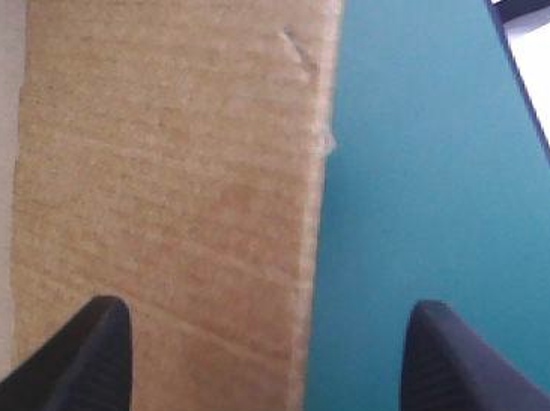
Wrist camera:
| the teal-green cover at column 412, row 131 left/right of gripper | Right. |
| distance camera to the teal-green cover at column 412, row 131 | 20 cm. |
